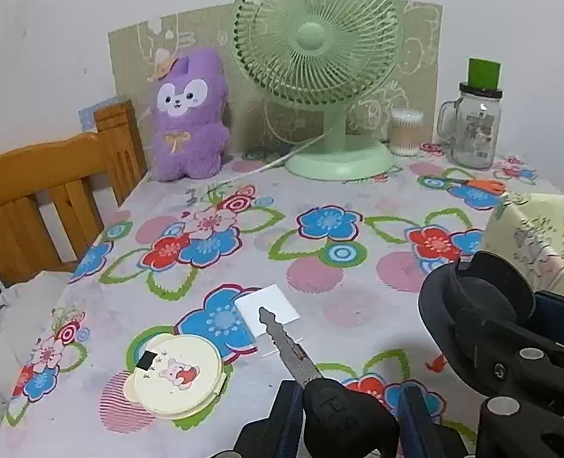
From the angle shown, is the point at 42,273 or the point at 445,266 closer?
the point at 445,266

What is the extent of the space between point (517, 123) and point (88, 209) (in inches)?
35.43

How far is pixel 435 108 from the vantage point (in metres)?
0.627

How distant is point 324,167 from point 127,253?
0.964ft

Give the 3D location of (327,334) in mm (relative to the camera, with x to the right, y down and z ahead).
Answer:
(34, 81, 273)

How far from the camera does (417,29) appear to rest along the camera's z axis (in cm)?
55.7

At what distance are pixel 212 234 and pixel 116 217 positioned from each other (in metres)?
0.189

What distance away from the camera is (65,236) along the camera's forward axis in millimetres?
742

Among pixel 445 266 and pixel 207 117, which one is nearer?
pixel 445 266

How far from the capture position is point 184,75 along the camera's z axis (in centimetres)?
55.9

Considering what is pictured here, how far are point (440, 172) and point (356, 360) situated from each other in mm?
391

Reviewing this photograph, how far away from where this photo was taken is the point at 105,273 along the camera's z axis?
1.274 ft

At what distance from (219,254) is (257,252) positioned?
0.134 ft

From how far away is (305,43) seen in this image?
1.277 feet

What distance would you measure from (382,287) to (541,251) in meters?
0.152

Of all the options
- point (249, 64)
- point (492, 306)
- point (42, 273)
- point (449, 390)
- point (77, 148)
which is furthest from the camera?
point (77, 148)

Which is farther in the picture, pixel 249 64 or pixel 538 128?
pixel 538 128

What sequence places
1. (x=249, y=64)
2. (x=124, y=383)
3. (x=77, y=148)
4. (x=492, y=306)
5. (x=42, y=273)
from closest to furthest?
(x=492, y=306)
(x=124, y=383)
(x=249, y=64)
(x=42, y=273)
(x=77, y=148)

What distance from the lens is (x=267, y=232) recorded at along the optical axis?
41.5 cm

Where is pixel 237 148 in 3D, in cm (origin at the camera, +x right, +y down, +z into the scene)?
(-8.6, -15.4, 67.8)

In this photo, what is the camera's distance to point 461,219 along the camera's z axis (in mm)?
404

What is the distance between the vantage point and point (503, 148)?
64.9 cm

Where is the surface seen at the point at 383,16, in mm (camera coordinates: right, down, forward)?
(104, -258, 369)
